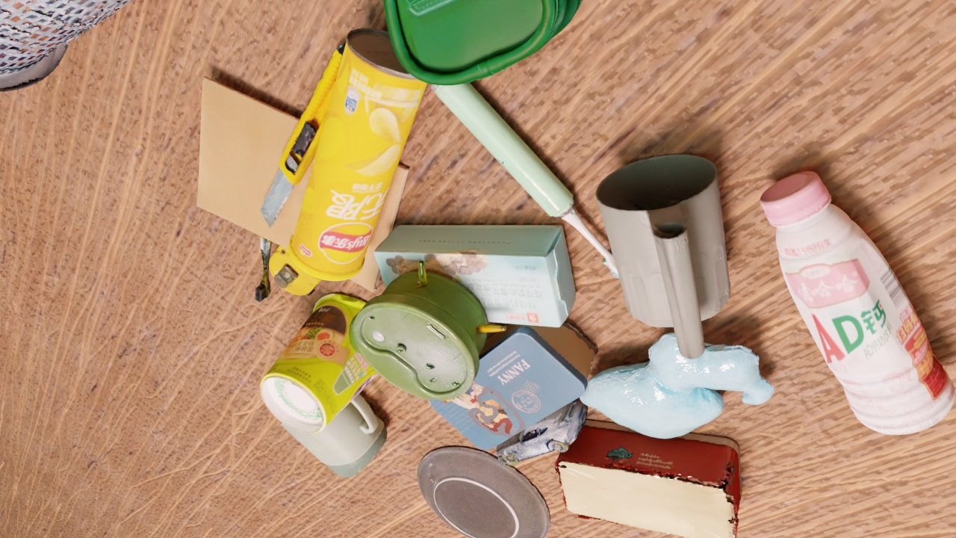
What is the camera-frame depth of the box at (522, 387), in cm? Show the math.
Opposite edges: (574, 327), (467, 439)
Actual size across the line of sight ≈ 15.0 cm
Size in the image = √((574 - 467)² + (439 - 327)²) = 155 px
Focal length ≈ 690 px
Depth = focal length · actual size / size in the image = 690 · 15.0 / 155 = 66.8 cm
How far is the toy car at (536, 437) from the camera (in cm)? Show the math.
Opposite edges: (499, 460), (587, 409)
Actual size across the line of sight ≈ 10.4 cm
Size in the image = √((587 - 499)² + (460 - 409)²) = 102 px
Depth = focal length · actual size / size in the image = 690 · 10.4 / 102 = 70.4 cm
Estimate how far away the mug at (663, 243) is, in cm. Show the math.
Opposite edges: (658, 156), (686, 358)
Actual size across the line of sight ≈ 14.5 cm
Size in the image = √((686 - 658)² + (358 - 156)²) = 204 px
Depth = focal length · actual size / size in the image = 690 · 14.5 / 204 = 49.0 cm
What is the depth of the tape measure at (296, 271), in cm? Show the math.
Opposite edges: (271, 253), (311, 292)
Actual size across the line of sight ≈ 6.0 cm
Size in the image = √((311 - 271)² + (292 - 253)²) = 56 px
Depth = focal length · actual size / size in the image = 690 · 6.0 / 56 = 73.9 cm
